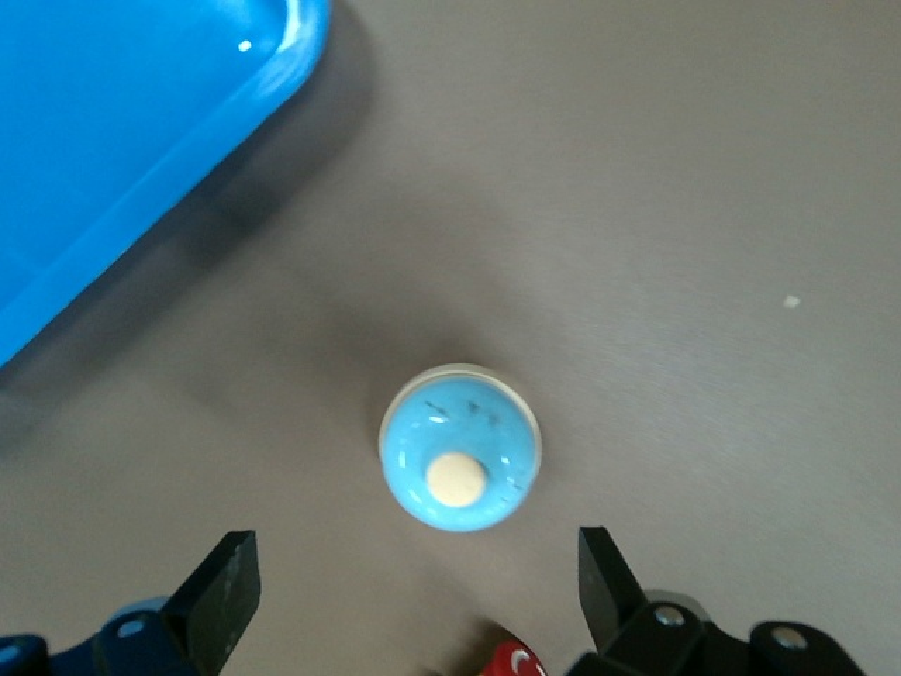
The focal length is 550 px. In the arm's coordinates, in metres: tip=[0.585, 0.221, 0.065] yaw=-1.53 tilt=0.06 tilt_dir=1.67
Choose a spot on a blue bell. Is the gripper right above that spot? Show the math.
Blue bell: pixel (461, 445)
Spot straight below the gripper: (427, 500)
Gap right in the picture ≈ 0.013 m
Gap up in the picture ≈ 0.019 m
Picture right, in the arm's axes = (cos(yaw), sin(yaw)) = (cos(-1.53), sin(-1.53)) = (0.041, -0.999)
Picture up, in the arm's axes = (-sin(yaw), cos(yaw)) = (0.999, 0.041)
Move = gap right · picture right + gap up · picture up = 0.013 · (0.041, -0.999) + 0.019 · (0.999, 0.041) = (0.020, -0.012) m
Target = tip + move = (0.585, 0.221) + (0.020, -0.012) = (0.605, 0.209) m
Distance to move = √(0.020² + (-0.012)²) = 0.023 m
Lined up (within 0.02 m)? 0.023 ≥ 0.02, so no
